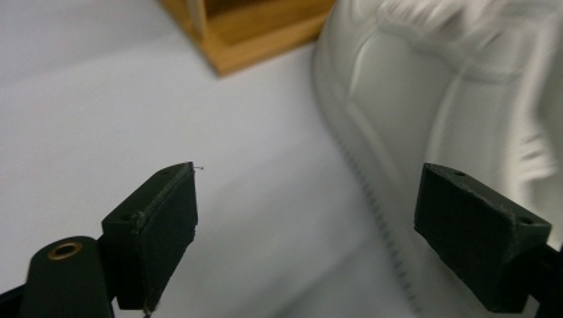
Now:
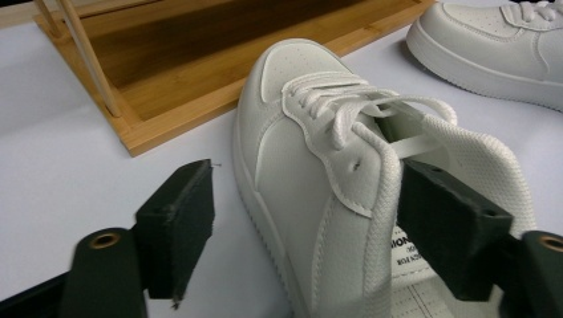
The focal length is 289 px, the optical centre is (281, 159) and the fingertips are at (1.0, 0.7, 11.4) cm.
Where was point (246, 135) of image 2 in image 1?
[336, 56]
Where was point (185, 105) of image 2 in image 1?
[266, 36]
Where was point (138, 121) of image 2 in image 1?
[225, 47]
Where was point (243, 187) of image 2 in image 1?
[329, 106]
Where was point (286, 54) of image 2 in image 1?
out of view
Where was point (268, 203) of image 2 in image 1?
[366, 108]
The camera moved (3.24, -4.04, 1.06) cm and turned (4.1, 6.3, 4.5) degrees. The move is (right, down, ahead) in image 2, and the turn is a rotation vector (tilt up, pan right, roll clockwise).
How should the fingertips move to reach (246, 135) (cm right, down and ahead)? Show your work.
Same point in image 1: (336, 56)
Lens distortion: small
Without the rotation = (336, 56) rotated by (-4.1, -6.3, -4.5) degrees = (296, 77)
Shift in y = 77 - 135 = -58 px
Pixels from centre = 77 - 159 = -82 px
Depth = (focal length × move down - pixels from centre × move ahead) / shift = (289 × (-4.04) - (-82) × 1.06) / (-58) = (-1167.56 - (-86.92)) / (-58) = -1080.64 / (-58) = 18.6 cm
Right of the camera = (x - centre x) × depth / focal length = (246 - 281) × 18.6 / 289 = -2.3 cm
Down from the camera = (y - centre y) × depth / focal length = (135 - 159) × 18.6 / 289 = -1.5 cm
From the fingertips = (right, down, depth) - fingertips = (-2.3, -1.5, 18.6) - (1.0, 0.7, 11.4) = (-3.3, -2.2, 7.2) cm
If I closed now, would that point be between the fingertips? no
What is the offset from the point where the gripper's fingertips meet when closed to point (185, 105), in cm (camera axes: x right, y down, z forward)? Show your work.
Same point in image 1: (266, 36)
Lens distortion: small
Without the rotation = (266, 36) rotated by (-4.1, -6.3, -4.5) degrees = (226, 61)
Shift in y = 61 - 105 = -44 px
Pixels from centre = 61 - 159 = -98 px
Depth = (focal length × move down - pixels from centre × move ahead) / shift = (289 × (-4.04) - (-98) × 1.06) / (-44) = (-1167.56 - (-103.88)) / (-44) = -1063.68 / (-44) = 24.2 cm
Right of the camera = (x - centre x) × depth / focal length = (185 - 281) × 24.2 / 289 = -8.0 cm
Down from the camera = (y - centre y) × depth / focal length = (105 - 159) × 24.2 / 289 = -4.5 cm
From the fingertips = (right, down, depth) - fingertips = (-8.0, -4.5, 24.2) - (1.0, 0.7, 11.4) = (-9.0, -5.2, 12.8) cm
If I closed now, would that point be between the fingertips? no
